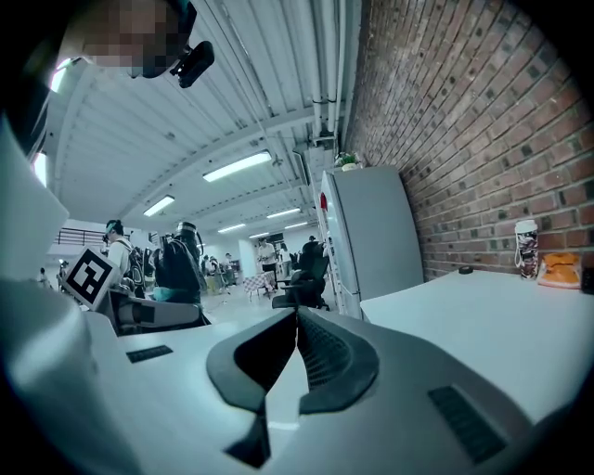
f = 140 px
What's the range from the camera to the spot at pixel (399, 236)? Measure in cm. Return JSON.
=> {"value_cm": 78.8}
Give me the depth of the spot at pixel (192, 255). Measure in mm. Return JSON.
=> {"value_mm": 197}
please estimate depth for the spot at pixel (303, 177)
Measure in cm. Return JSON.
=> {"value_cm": 292.9}
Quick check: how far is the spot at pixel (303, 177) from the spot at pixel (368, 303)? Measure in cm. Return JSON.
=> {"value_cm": 290.7}
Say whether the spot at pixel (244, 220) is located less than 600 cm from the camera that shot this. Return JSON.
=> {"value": true}
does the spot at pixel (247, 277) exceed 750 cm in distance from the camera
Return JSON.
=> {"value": false}
